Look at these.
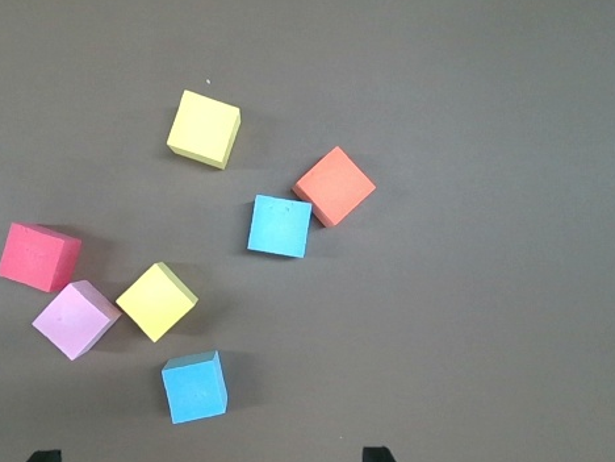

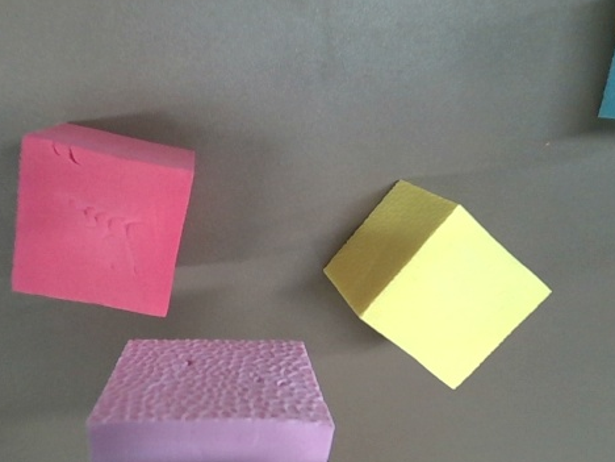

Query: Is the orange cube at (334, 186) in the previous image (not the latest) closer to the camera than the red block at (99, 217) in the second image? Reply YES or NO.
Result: NO
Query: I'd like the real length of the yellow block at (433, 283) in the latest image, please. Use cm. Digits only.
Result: 8.4
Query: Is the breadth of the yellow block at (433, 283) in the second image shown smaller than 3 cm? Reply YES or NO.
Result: NO
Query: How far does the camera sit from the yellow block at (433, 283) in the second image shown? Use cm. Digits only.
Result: 21.1
